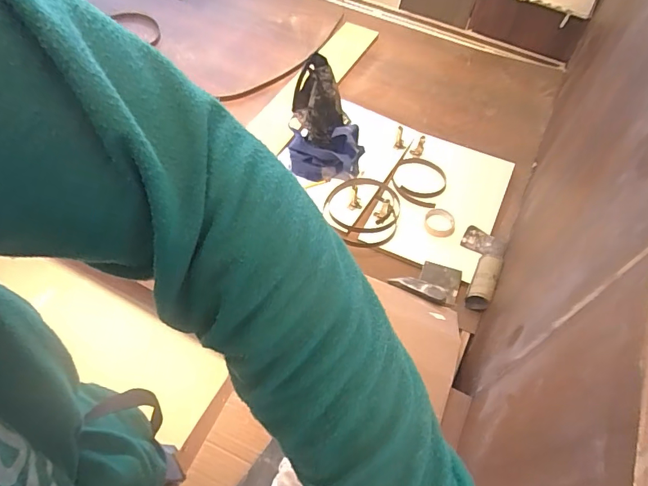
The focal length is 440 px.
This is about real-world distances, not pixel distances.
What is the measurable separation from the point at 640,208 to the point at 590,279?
0.318 feet

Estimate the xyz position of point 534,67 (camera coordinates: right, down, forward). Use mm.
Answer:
(786, -656, 1661)

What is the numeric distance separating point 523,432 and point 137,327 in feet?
3.986

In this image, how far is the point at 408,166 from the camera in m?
1.366

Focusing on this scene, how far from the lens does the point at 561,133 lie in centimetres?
125.9

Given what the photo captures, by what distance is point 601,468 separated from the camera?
13.06 inches

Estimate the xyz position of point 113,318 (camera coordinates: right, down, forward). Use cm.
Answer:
(-65.8, 23.5, 138.6)

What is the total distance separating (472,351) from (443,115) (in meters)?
0.852

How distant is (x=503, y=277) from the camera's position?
106.8 centimetres

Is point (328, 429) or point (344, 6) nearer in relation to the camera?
point (328, 429)

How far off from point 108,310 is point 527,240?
122.2cm

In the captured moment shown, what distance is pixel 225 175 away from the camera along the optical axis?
0.627ft

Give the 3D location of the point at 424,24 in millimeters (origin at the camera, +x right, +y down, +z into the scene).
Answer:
(391, -852, 1730)

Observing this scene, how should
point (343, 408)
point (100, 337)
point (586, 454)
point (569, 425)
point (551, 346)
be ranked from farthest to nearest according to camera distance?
1. point (100, 337)
2. point (551, 346)
3. point (569, 425)
4. point (586, 454)
5. point (343, 408)

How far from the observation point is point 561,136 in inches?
49.34

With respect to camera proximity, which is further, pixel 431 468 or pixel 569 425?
pixel 569 425

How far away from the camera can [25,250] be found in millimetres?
194

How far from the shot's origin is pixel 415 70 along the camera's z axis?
64.00 inches

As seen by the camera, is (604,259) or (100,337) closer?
(604,259)

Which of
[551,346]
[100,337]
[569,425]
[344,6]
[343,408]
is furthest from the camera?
[344,6]

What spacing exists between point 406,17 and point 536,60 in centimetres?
52.1

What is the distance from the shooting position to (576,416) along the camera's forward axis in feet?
1.315

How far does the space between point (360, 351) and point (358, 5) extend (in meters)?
1.908
